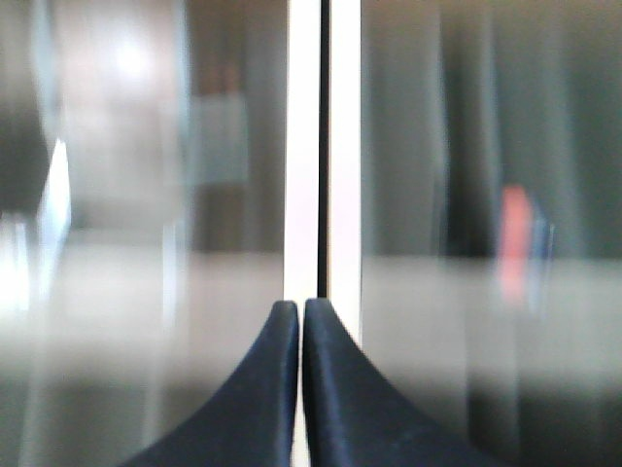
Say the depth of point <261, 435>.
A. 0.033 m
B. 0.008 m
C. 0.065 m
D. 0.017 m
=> C
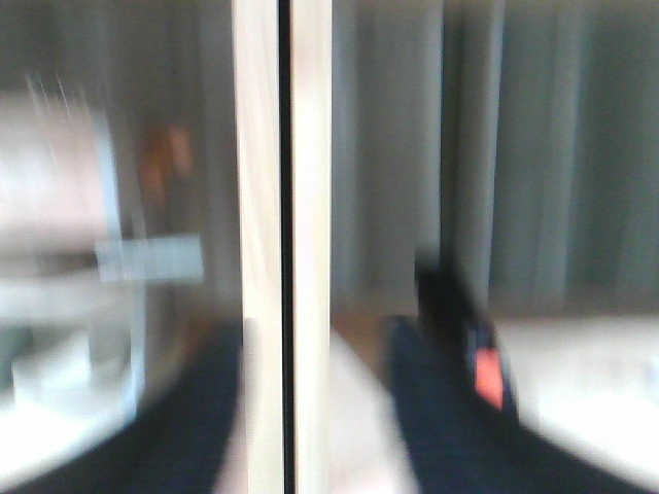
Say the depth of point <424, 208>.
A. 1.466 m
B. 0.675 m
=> B
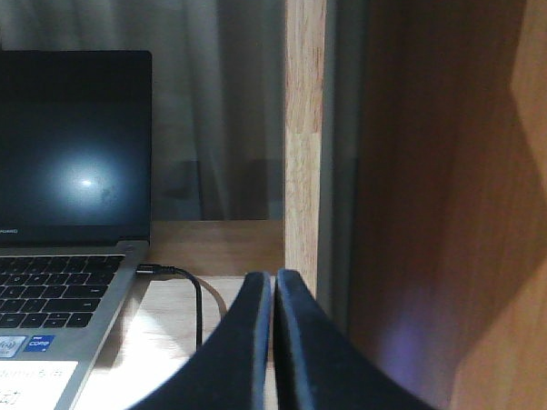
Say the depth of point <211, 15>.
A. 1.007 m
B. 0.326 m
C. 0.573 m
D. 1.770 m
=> C
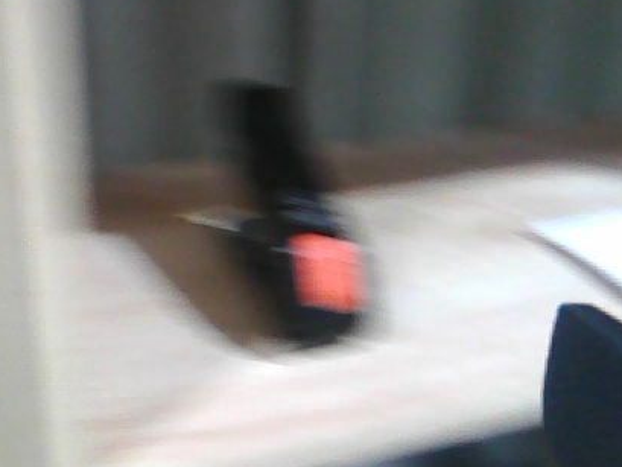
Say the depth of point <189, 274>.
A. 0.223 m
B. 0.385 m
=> B
